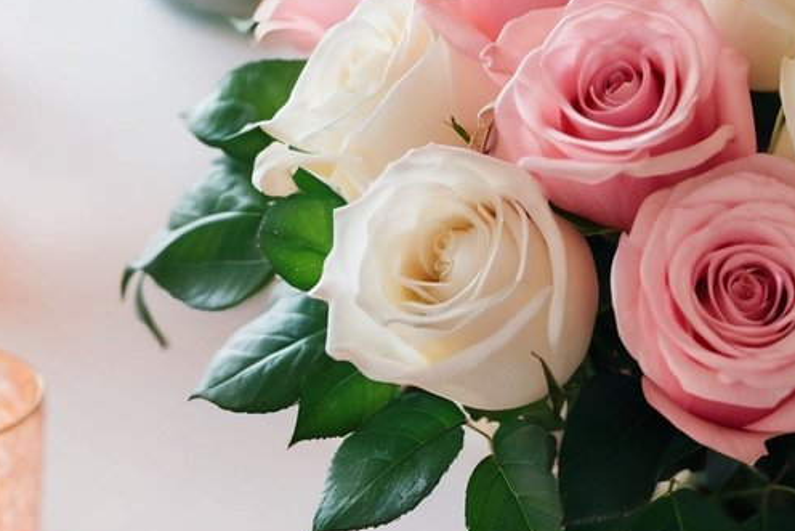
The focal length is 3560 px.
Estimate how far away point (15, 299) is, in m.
1.236
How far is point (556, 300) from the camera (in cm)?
92.5
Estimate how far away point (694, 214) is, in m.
0.923
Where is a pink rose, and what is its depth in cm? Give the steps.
Position in the image: (746, 307)
Edges: (710, 175), (784, 432)
Apparent size = √((784 − 710)² + (432 − 175)²) = 267 px
Actual size ≈ 6.9 cm
Distance = focal length × actual size ÷ apparent size = 3560 × 6.9 ÷ 267 = 92.0 cm
